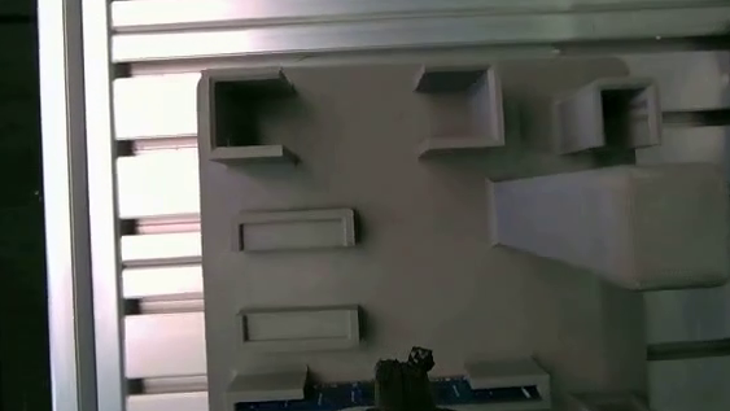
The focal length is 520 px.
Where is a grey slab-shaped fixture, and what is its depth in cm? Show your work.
Position in the image: (648, 228)
Endpoints: (607, 168), (614, 283)
Span in the image = sqrt((614 - 607)^2 + (283 - 168)^2) = 115 px
True span ≈ 2.7 cm
Distance = focal length * true span / span in the image = 520 * 2.7 / 115 = 12.2 cm
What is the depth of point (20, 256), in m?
1.077
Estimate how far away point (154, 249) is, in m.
0.258
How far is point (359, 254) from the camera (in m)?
0.252
